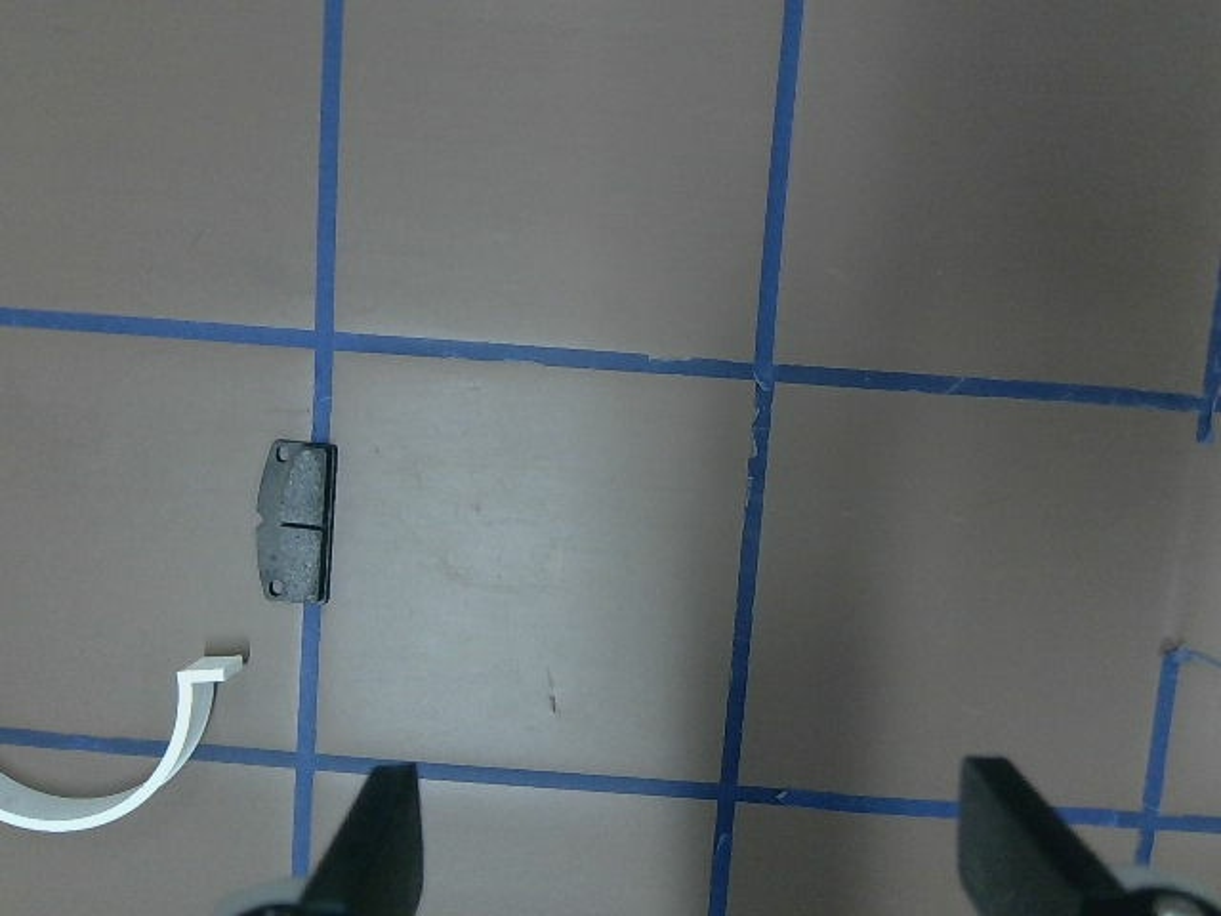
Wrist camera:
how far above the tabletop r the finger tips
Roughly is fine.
The tool tip's height over the tabletop is 0.33m.
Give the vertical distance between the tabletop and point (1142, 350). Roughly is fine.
Relative to the tabletop, the height of point (1142, 350) is 0.00m.
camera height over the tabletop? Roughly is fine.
The lens's height over the tabletop is 0.49m.
